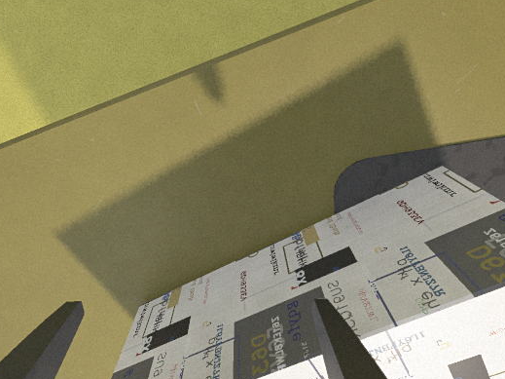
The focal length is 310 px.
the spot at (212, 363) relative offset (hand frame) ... 0.2 centimetres to the right / 3.4 centimetres down / 0.8 centimetres forward
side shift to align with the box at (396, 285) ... 5.8 centimetres to the right
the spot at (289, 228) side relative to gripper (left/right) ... right
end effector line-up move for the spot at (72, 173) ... 6.0 centimetres to the left / 1.3 centimetres up
